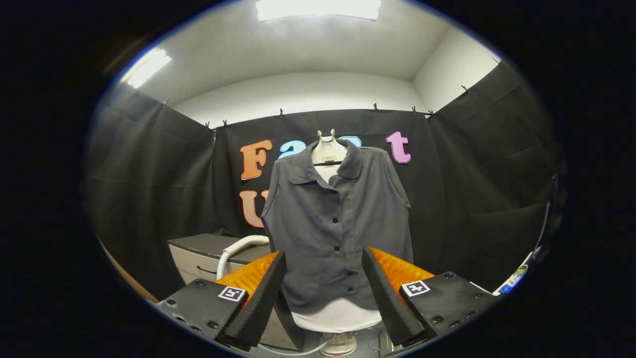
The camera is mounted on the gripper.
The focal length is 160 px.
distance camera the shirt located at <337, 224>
465 millimetres
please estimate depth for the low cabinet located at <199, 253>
463 millimetres
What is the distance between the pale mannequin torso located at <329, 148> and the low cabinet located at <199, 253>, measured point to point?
706 millimetres
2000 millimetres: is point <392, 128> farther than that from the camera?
nope
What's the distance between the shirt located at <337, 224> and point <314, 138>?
990 millimetres
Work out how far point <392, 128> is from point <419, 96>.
1709 millimetres
